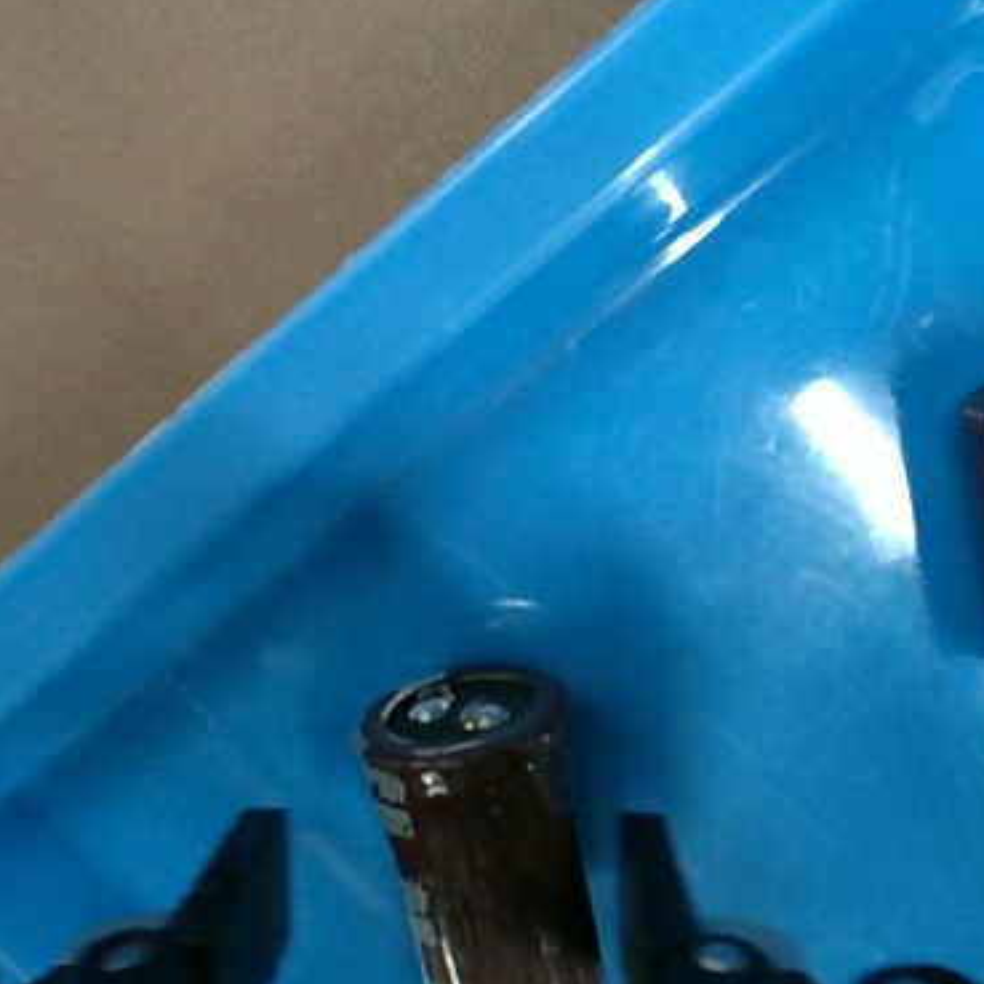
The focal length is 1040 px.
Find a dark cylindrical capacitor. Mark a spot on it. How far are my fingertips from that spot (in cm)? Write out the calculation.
Where the fingertips would meet: pixel (450, 901), depth ~ 16.4 cm
Dark cylindrical capacitor: pixel (462, 750), depth ~ 13.5 cm
Forward = object depth - fingertip depth = 13.5 - 16.4 = -2.9 cm
Right of the fingertips ~ 0.3 cm
Down from the fingertips ~ -3.1 cm
Total distance = sqrt(forward**2 + right**2 + down**2) = sqrt((-2.9)**2 + 0.3**2 + (-3.1)**2) = 4.3 cm
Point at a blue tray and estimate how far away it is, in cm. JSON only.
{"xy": [972, 118], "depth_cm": 13.5}
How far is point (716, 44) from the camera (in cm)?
10.8
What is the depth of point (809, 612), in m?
0.154
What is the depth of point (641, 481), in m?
0.149
